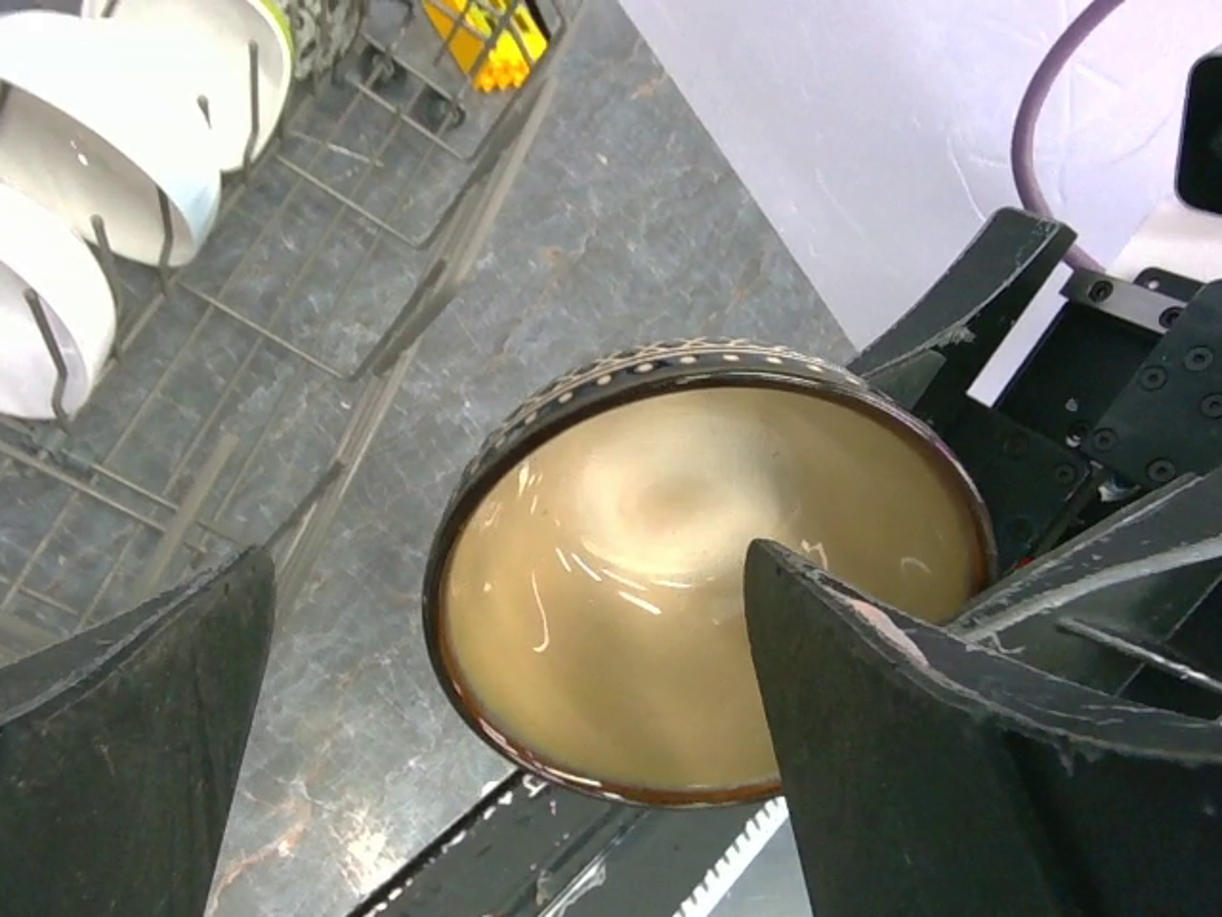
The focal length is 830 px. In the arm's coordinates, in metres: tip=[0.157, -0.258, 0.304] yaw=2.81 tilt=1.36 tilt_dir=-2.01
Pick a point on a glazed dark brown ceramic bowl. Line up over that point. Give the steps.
Glazed dark brown ceramic bowl: pixel (697, 447)
Going straight down, the gripper lands at: (459, 594)
Error right in the picture ≈ 0.037 m
Error up in the picture ≈ 0.027 m
Picture right, in the arm's axes = (cos(yaw), sin(yaw)) = (cos(2.81), sin(2.81)) = (-0.946, 0.326)
Picture up, in the arm's axes = (-sin(yaw), cos(yaw)) = (-0.326, -0.946)
Move = error right · picture right + error up · picture up = 0.037 · (-0.946, 0.326) + 0.027 · (-0.326, -0.946) = (-0.044, -0.013) m
Goal = tip + move = (0.157, -0.258) + (-0.044, -0.013) = (0.113, -0.271) m
Length of the move = √((-0.044)² + (-0.013)²) = 0.046 m
Lined up before the move (within 0.02 m)? 0.046 ≥ 0.02, so no
